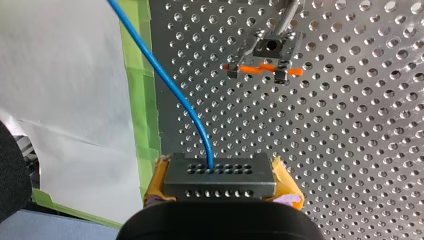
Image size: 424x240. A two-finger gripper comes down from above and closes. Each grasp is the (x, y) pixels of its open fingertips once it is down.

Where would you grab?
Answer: [[268, 77], [273, 24]]

